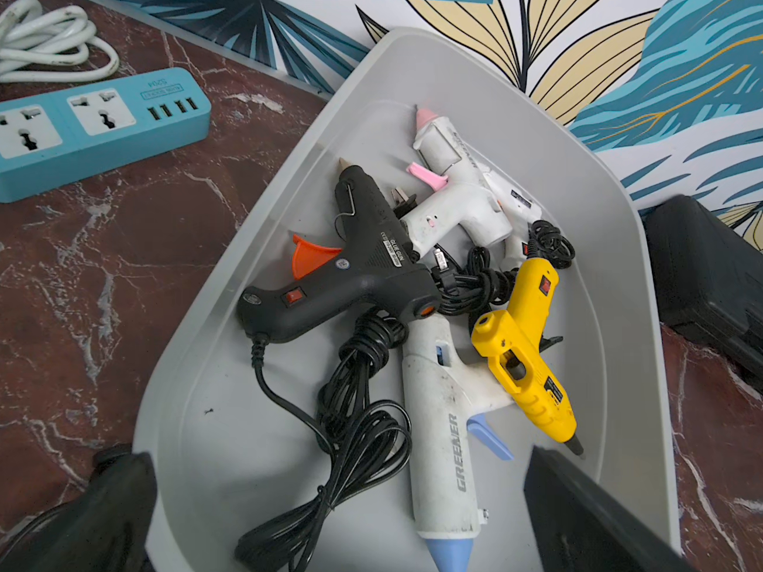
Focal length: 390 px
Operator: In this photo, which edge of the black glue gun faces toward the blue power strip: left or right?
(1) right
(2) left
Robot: (2) left
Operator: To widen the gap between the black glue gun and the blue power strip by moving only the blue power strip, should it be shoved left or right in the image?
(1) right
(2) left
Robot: (2) left
